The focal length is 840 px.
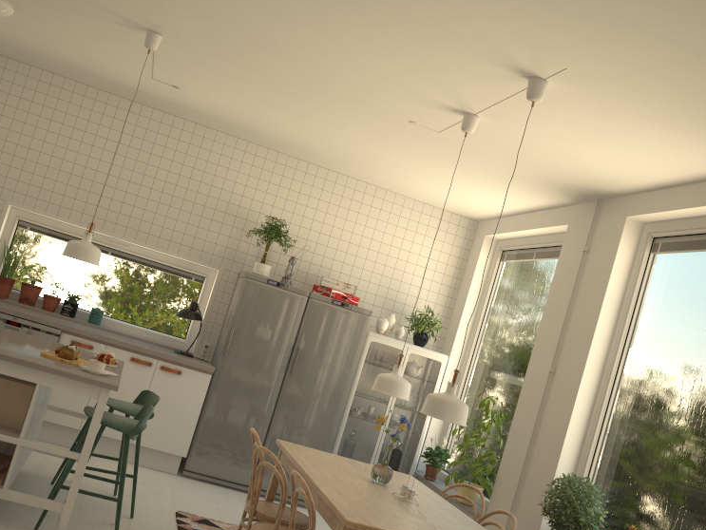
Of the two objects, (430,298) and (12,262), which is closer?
(12,262)

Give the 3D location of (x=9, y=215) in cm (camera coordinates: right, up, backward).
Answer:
(-293, 43, -714)

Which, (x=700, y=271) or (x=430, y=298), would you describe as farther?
(x=430, y=298)

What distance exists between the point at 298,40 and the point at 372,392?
143 inches

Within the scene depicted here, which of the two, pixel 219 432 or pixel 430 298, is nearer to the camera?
pixel 219 432

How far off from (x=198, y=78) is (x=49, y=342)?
6.80ft

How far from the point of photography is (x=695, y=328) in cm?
480

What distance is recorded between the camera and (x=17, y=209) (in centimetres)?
716

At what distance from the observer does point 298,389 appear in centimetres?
706

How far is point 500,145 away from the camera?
534cm

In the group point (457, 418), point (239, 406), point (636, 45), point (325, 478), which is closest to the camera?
point (636, 45)

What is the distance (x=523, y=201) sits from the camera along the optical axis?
21.9 ft

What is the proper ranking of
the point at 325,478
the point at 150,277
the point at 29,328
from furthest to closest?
1. the point at 150,277
2. the point at 29,328
3. the point at 325,478

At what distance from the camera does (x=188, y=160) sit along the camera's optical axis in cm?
738

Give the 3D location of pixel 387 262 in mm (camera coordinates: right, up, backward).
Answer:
(315, 21, -7806)

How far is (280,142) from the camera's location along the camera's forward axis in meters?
7.18

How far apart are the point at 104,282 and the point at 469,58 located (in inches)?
175

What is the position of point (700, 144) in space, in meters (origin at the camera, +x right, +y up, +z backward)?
(1.75, 0.60, -4.28)

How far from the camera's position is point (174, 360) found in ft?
22.1

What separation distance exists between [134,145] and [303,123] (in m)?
1.82

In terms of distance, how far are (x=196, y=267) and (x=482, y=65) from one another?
13.5ft

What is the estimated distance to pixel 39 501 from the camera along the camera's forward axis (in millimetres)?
4353

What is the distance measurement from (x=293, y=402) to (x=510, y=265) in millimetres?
2257
